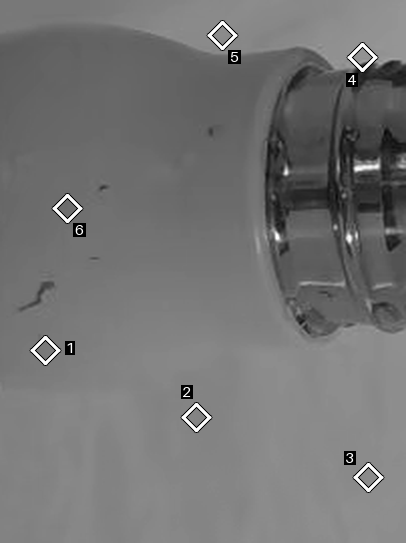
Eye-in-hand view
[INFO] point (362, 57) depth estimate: 36.7 cm.
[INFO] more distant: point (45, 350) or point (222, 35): Point (222, 35).
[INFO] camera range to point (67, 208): 11.9 cm.
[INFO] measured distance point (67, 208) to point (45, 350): 2.6 cm.
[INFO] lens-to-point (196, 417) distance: 49.1 cm.
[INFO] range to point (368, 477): 48.5 cm.
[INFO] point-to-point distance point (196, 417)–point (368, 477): 10.9 cm.
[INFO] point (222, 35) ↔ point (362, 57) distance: 8.0 cm.
